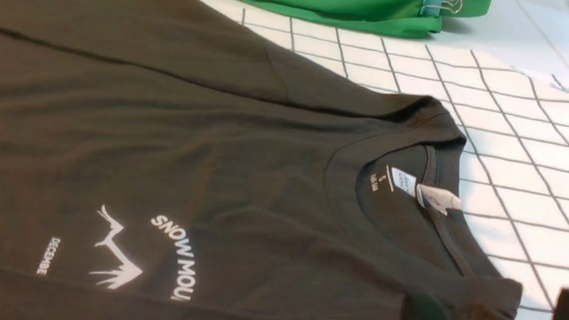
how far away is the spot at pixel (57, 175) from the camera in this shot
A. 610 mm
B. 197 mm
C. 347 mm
C. 347 mm
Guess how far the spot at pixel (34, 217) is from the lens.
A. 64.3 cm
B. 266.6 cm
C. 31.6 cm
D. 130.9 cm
C. 31.6 cm
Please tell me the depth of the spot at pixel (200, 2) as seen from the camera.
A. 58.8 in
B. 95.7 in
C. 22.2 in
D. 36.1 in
C. 22.2 in
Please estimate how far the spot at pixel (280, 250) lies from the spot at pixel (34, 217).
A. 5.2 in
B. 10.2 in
A. 5.2 in
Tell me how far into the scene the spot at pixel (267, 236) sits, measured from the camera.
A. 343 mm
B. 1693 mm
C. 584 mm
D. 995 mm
A. 343 mm
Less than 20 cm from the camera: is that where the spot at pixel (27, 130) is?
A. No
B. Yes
A. No
